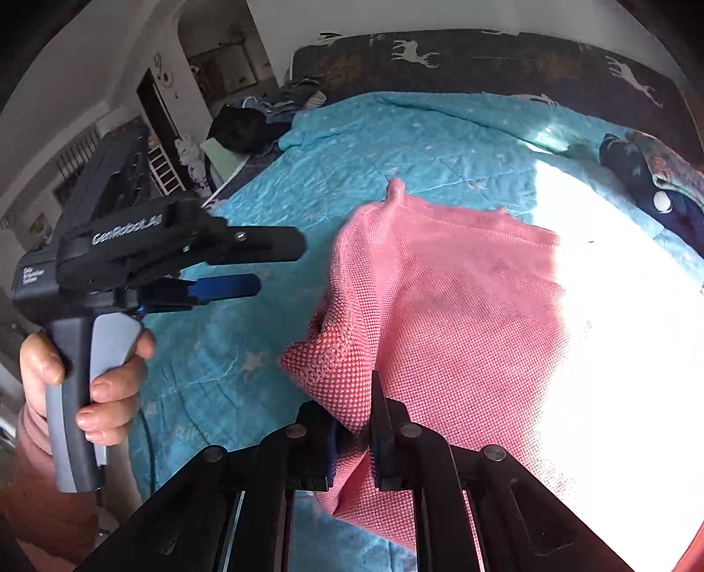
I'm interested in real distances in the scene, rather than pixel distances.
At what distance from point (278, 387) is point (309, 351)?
4.28 inches

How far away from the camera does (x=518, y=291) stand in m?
0.174

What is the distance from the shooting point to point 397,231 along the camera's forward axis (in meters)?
0.216

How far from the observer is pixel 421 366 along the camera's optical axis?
0.147m

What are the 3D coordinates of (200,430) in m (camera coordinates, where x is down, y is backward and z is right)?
(0.101, -0.178, -0.124)

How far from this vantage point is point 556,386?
0.403ft

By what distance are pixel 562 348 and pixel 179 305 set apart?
254 mm

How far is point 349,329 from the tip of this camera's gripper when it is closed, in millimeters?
35

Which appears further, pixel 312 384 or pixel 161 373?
pixel 161 373

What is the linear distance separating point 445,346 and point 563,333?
0.087m

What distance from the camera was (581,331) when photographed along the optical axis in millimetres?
137

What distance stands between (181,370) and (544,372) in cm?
29.9

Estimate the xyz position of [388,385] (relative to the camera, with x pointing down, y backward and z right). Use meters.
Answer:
(0.043, -0.143, 0.019)

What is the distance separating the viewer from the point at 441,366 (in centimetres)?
14.5

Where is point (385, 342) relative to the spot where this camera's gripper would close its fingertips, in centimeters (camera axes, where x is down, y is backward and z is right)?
(-1.4, -3.4, 1.8)

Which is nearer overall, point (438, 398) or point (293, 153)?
point (438, 398)

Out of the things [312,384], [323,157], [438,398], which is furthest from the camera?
[323,157]

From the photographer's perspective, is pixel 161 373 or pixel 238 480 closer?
pixel 238 480

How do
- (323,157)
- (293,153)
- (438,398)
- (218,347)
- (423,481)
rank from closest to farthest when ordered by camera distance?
(423,481) < (438,398) < (218,347) < (323,157) < (293,153)

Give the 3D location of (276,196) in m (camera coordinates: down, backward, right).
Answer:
(-0.249, -0.565, -0.175)

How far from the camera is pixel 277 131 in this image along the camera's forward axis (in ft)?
2.896

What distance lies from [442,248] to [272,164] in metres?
0.833

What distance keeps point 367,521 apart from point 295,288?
0.208 meters

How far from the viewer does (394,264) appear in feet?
0.644

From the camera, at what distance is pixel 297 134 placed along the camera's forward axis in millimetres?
824

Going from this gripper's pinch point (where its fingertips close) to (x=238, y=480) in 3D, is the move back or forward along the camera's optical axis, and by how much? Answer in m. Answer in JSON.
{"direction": "back", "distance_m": 0.068}

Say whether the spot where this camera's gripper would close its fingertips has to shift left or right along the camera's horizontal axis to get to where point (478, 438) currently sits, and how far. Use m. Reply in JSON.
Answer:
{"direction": "right", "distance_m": 0.063}
